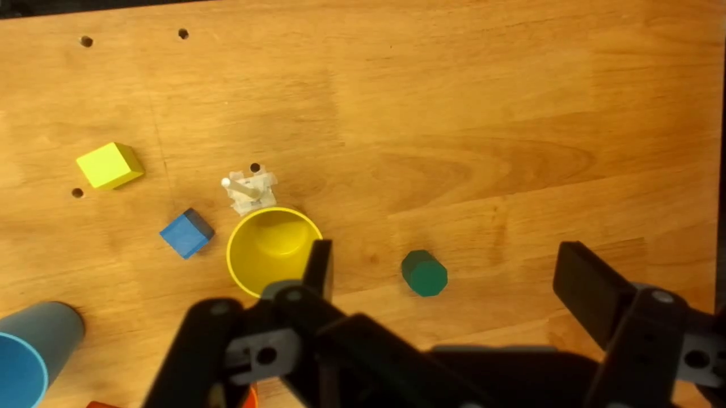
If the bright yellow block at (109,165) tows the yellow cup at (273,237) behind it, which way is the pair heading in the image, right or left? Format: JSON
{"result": "left"}
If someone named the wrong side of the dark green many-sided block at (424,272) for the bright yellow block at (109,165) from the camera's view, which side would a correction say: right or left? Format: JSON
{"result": "left"}
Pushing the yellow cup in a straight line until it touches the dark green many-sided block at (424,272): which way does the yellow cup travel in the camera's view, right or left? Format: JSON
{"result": "right"}
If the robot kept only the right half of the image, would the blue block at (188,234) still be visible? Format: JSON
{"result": "no"}
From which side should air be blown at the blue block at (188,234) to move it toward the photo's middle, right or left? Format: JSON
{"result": "left"}
